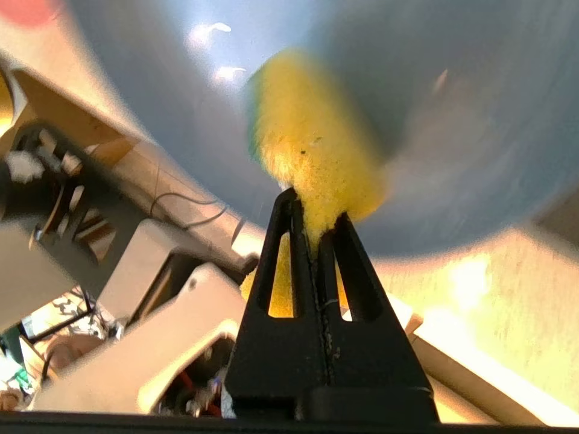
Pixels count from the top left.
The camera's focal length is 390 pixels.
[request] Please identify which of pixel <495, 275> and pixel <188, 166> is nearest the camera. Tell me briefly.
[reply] Closer: pixel <188, 166>
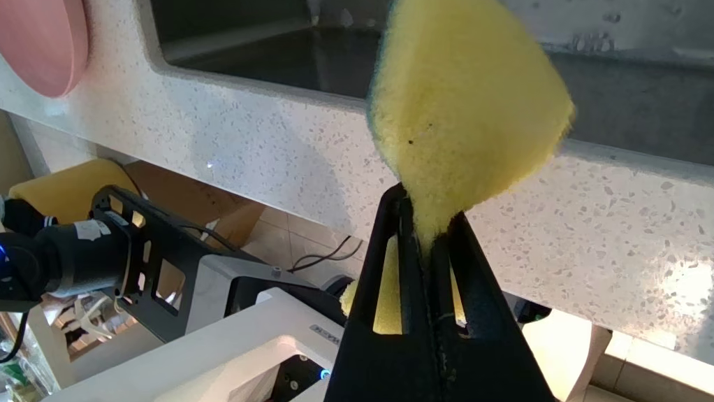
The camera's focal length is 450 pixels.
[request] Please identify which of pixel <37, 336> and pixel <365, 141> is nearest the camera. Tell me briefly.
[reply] Closer: pixel <365, 141>
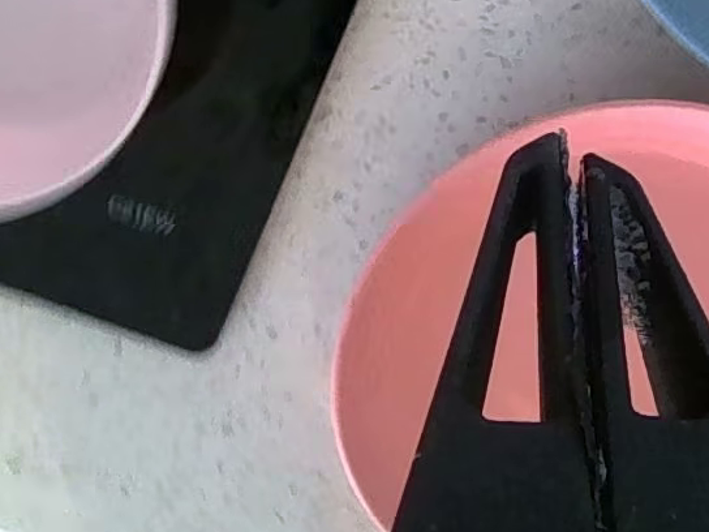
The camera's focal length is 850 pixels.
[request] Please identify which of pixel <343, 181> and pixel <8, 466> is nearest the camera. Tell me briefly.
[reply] Closer: pixel <343, 181>
